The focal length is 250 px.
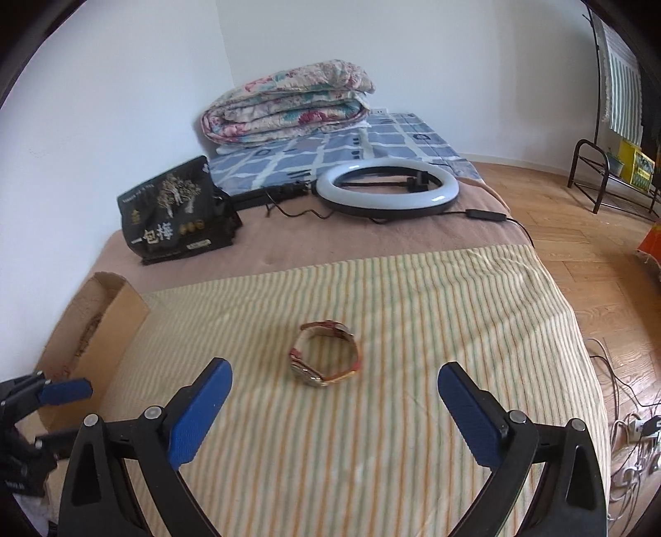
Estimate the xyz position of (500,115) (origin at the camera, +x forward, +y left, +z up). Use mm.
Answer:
(1035, -1034, 1059)

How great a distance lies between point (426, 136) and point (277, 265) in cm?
77.9

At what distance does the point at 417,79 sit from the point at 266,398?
62.60 inches

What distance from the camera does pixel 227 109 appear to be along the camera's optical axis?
2.690 feet

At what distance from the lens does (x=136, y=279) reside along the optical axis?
380 mm

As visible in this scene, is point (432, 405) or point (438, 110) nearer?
point (432, 405)

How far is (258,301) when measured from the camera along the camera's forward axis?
11.17 inches

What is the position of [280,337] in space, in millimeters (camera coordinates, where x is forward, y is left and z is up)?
(244, 52, -50)

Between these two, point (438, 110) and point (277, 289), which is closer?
point (277, 289)

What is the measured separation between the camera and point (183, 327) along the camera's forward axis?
27.4cm

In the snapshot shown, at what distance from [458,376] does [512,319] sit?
174 millimetres

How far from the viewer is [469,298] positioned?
23.6cm

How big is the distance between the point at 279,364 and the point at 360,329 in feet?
0.267

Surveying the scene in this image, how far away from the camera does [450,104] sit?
3.541 feet

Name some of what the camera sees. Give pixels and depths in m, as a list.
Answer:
- striped cloth (434,314): 0.231 m

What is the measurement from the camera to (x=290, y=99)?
81.4 cm

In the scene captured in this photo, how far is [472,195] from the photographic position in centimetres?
38.8
